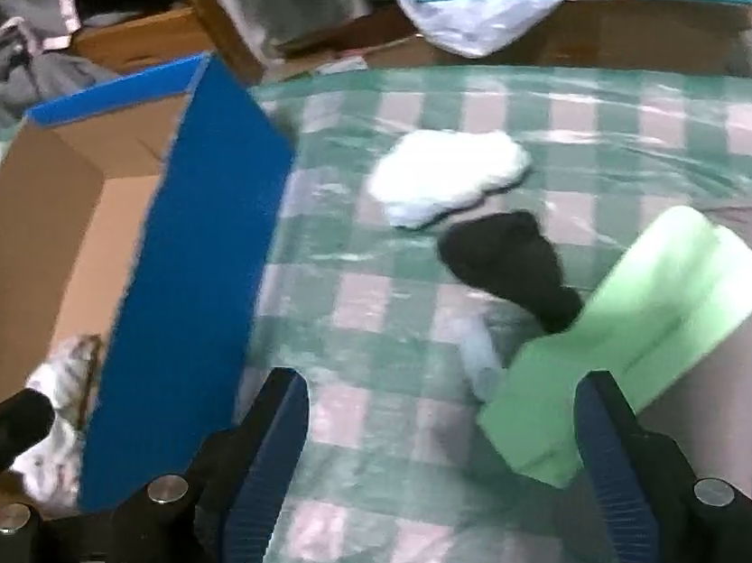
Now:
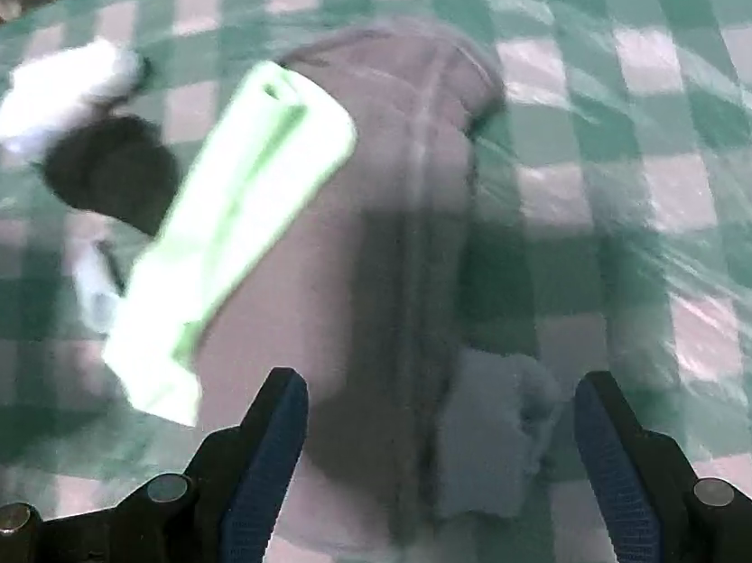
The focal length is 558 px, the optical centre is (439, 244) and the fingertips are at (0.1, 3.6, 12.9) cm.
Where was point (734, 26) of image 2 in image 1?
out of view
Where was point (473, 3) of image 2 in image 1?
out of view
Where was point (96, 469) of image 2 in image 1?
[450, 518]
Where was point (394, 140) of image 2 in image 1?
out of view
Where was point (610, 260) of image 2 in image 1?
out of view
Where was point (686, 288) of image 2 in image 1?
out of view
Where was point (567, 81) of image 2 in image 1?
out of view
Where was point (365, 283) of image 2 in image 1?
[740, 393]
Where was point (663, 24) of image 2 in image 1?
out of view
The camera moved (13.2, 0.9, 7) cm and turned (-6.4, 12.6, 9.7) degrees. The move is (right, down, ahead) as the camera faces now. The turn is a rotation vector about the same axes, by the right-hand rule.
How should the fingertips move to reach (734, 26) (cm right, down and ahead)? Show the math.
Same point in image 1: out of view, so can't triangulate
Estimated depth ≈ 25.1 cm
Right of the camera ≈ 15.7 cm
Down from the camera ≈ -11.6 cm
From the fingertips = (right, down, depth) - fingertips = (15.7, -11.6, 25.1) - (0.1, 3.6, 12.9) = (15.6, -15.2, 12.2) cm
Between the fingers? no
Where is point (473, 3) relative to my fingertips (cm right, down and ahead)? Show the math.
Same point in image 1: out of view, so can't triangulate
Estimated depth ≈ 27.0 cm
Right of the camera ≈ 1.8 cm
Down from the camera ≈ -12.5 cm
From the fingertips = (right, down, depth) - fingertips = (1.8, -12.5, 27.0) - (0.1, 3.6, 12.9) = (1.7, -16.1, 14.1) cm
Between the fingers? no
